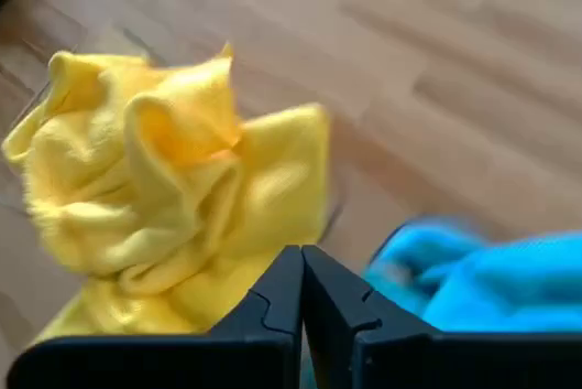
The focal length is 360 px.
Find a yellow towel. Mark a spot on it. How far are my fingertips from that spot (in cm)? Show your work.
Where the fingertips would meet: pixel (305, 260), depth ~ 10.9 cm
Yellow towel: pixel (174, 191), depth ~ 22.1 cm
Ahead = object depth - fingertip depth = 22.1 - 10.9 = 11.2 cm
Right of the fingertips ~ -7.0 cm
Down from the fingertips ~ -2.4 cm
Straight-line distance = sqrt(ahead**2 + right**2 + down**2) = sqrt(11.2**2 + (-7.0)**2 + (-2.4)**2) = 13.4 cm
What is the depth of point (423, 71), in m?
0.339
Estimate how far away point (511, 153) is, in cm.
30.6
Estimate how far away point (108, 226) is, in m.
0.245
